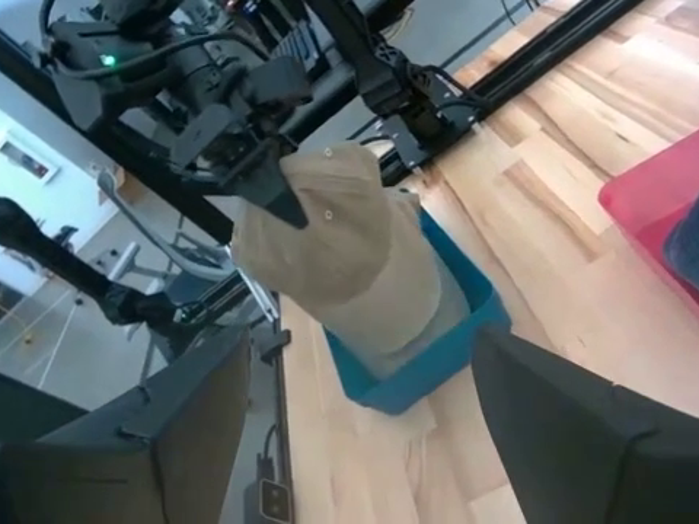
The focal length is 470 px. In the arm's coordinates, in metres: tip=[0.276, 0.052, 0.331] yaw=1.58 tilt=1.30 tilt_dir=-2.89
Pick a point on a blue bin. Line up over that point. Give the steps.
Blue bin: at (420, 366)
Spot straight below the gripper: below the image
Gap right in the image ~ -0.128 m
Gap up in the image ~ 0.222 m
Image right, in the arm's axes = (cos(yaw), sin(yaw)) = (cos(1.58), sin(1.58)) = (-0.009, 1.000)
Image up, in the arm's axes = (-sin(yaw), cos(yaw)) = (-1.000, -0.009)
Move = gap right * image right + gap up * image up = -0.128 * (-0.009, 1.000) + 0.222 * (-1.000, -0.009) = (-0.221, -0.130) m
New position = tip + move = (0.276, 0.052) + (-0.221, -0.130) = (0.055, -0.078) m
Distance to move = sqrt((-0.221)**2 + (-0.130)**2) = 0.256 m
Lined up before moving (within 0.02 m)? 0.256 >= 0.02, so no
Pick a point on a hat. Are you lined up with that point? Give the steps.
Hat: at (347, 253)
Spot straight below the gripper: below the image
Gap right in the image ~ -0.115 m
Gap up in the image ~ 0.265 m
Image right, in the arm's axes = (cos(yaw), sin(yaw)) = (cos(1.58), sin(1.58)) = (-0.009, 1.000)
Image up, in the arm's axes = (-sin(yaw), cos(yaw)) = (-1.000, -0.009)
Move = gap right * image right + gap up * image up = -0.115 * (-0.009, 1.000) + 0.265 * (-1.000, -0.009) = (-0.264, -0.117) m
New position = tip + move = (0.276, 0.052) + (-0.264, -0.117) = (0.012, -0.065) m
Distance to move = sqrt((-0.264)**2 + (-0.117)**2) = 0.289 m
Lined up (within 0.02 m)? 0.289 >= 0.02, so no
